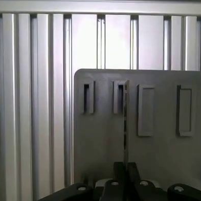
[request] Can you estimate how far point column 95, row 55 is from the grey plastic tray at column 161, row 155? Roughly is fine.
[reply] The Euclidean distance from the grey plastic tray at column 161, row 155 to point column 95, row 55 measures 0.14 m.
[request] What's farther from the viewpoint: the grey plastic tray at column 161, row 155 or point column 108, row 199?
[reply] As for the grey plastic tray at column 161, row 155 and point column 108, row 199, the farther away is the grey plastic tray at column 161, row 155.
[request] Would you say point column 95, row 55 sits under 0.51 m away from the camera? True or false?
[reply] True.
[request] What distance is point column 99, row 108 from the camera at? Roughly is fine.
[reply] The camera is separated from point column 99, row 108 by 0.23 m.
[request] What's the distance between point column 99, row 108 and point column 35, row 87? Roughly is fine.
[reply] A string stretched from point column 99, row 108 to point column 35, row 87 would measure 0.08 m.
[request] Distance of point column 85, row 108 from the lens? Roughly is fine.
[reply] The camera is separated from point column 85, row 108 by 0.21 m.
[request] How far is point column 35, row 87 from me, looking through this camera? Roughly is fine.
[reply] In this image, the depth of point column 35, row 87 is roughly 0.24 m.
